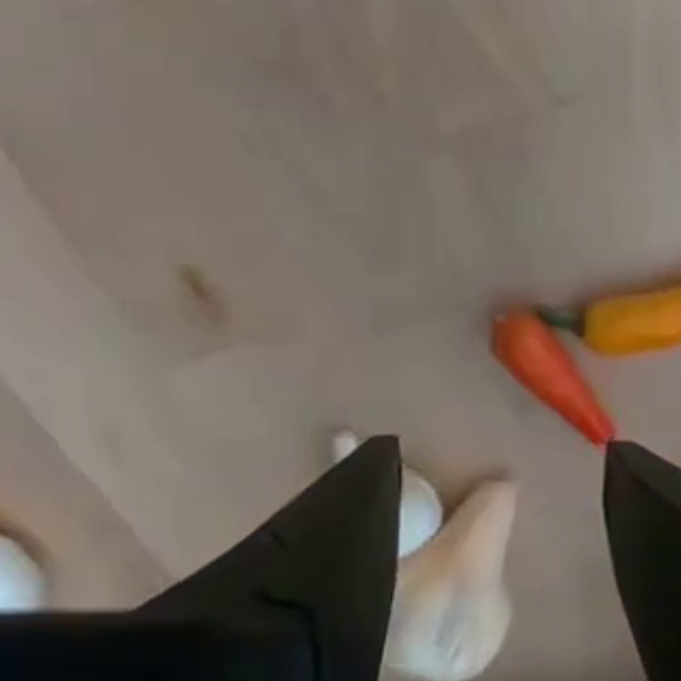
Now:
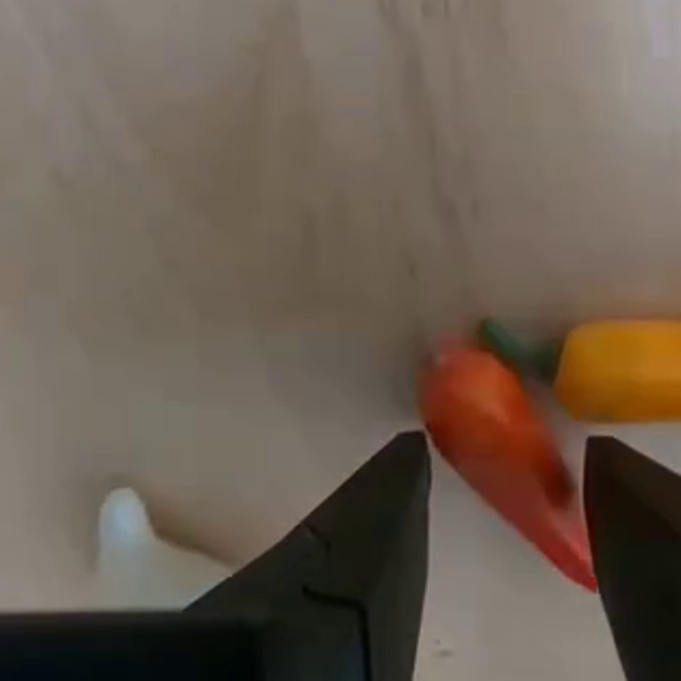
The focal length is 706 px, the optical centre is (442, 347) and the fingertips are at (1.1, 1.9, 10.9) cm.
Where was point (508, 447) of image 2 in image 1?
[554, 370]
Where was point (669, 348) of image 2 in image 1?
[645, 309]
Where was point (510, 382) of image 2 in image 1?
[558, 338]
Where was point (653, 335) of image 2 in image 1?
[635, 303]
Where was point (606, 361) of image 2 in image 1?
[611, 321]
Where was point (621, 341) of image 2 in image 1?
[617, 309]
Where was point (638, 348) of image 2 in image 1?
[628, 311]
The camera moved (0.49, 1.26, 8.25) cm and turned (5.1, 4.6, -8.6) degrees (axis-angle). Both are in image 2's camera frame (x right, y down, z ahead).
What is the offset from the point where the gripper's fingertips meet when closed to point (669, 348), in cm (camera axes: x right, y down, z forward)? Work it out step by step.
Match in image 1: (645, 309)
Lens distortion: small
With the camera's turn undone = (645, 309) rotated by (-5.1, -4.6, 8.6) degrees = (584, 398)
Shift in x = 584 - 669 = -85 px
Pixels from centre = 584 - 442 = 142 px
Depth = (focal length · move right - pixels from centre · move ahead) / shift = (706 · 0.49 - 142 · 8.25) / (-85) = (345.94 - 1171.5) / (-85) = -825.56 / (-85) = 9.7 cm
Right of the camera = (x - centre x) · depth / focal length = (669 - 442) · 9.7 / 706 = 3.1 cm
Down from the camera = (y - centre y) · depth / focal length = (348 - 347) · 9.7 / 706 = 0.0 cm
Offset = (right, down, depth) - fingertips = (3.1, 0.0, 9.7) - (1.1, 1.9, 10.9) = (2.0, -1.9, -1.2) cm
Between the fingers? no
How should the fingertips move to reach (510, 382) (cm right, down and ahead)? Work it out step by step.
Match in image 1: (558, 338)
Lens distortion: small
With the camera's turn undone = (558, 338) rotated by (-5.1, -4.6, 8.6) degrees = (496, 414)
Shift in y = 414 - 382 = 32 px
Pixels from centre = 414 - 347 = 67 px
Depth = (focal length · move down - pixels from centre · move ahead) / shift = (706 · 1.26 - 67 · 8.25) / 32 = (889.56 - 552.75) / 32 = 336.81 / 32 = 10.5 cm
Right of the camera = (x - centre x) · depth / focal length = (510 - 442) · 10.5 / 706 = 1.0 cm
Down from the camera = (y - centre y) · depth / focal length = (382 - 347) · 10.5 / 706 = 0.5 cm
Offset = (right, down, depth) - fingertips = (1.0, 0.5, 10.5) - (1.1, 1.9, 10.9) = (-0.1, -1.4, -0.4) cm
Between the fingers? maybe
